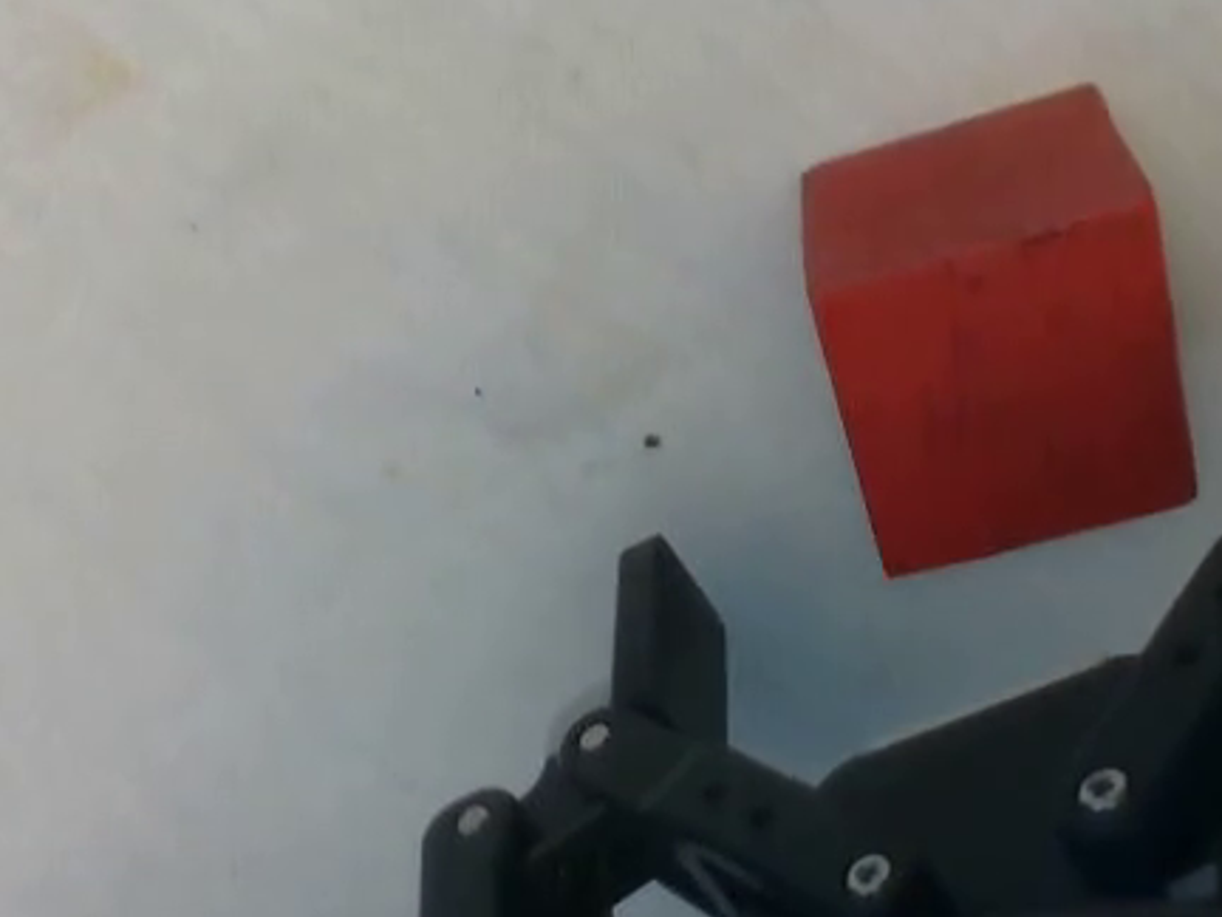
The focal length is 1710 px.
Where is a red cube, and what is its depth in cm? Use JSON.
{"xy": [982, 256], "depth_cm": 23.6}
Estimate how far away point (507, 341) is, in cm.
29.6
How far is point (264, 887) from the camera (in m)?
0.37
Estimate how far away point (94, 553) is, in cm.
32.0
